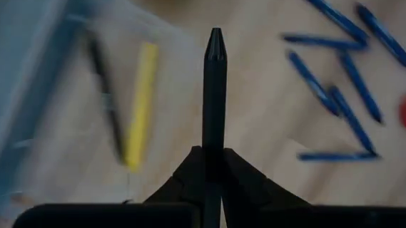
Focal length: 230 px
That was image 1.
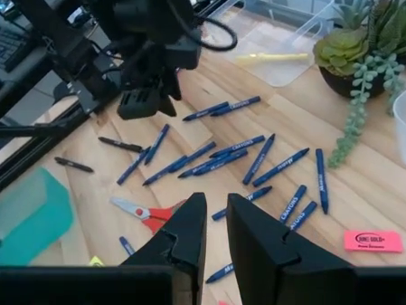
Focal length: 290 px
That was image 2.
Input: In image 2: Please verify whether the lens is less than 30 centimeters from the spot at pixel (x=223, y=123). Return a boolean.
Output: false
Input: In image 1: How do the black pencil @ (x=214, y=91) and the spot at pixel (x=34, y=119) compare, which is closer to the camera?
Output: the black pencil @ (x=214, y=91)
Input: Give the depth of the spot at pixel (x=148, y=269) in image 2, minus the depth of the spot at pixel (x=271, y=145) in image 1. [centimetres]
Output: -22.0 centimeters
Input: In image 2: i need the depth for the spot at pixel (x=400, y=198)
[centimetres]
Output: around 31.6 centimeters
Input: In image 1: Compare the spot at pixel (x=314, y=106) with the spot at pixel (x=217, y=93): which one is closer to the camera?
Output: the spot at pixel (x=217, y=93)
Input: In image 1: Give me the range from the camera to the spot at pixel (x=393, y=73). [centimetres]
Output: around 24.8 centimeters
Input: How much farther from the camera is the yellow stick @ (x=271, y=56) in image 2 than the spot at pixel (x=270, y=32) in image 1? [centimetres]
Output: 27.8 centimeters
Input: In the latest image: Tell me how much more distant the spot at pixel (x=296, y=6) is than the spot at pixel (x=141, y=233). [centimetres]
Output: around 10.3 centimeters
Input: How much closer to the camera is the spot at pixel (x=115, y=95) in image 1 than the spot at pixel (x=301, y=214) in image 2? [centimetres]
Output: 10.3 centimeters
